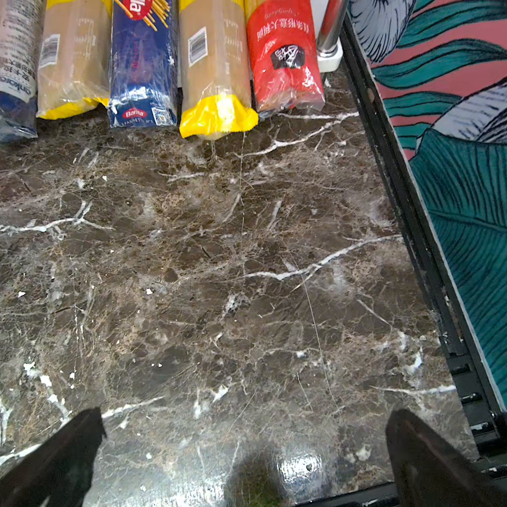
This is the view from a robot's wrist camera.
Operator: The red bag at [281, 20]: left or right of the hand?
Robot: right
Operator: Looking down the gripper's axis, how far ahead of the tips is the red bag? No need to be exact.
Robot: 13 inches
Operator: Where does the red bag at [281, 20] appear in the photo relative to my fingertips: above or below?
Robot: above
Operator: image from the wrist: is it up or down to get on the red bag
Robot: up
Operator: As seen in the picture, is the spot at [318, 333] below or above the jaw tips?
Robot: above
